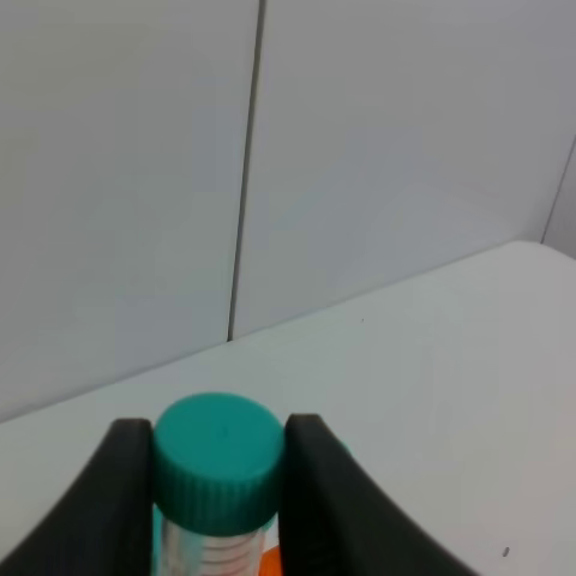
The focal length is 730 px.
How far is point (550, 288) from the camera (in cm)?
66.1
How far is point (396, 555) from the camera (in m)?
0.081
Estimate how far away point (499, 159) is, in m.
0.645
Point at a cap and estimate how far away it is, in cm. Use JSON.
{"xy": [216, 462], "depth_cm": 10.7}
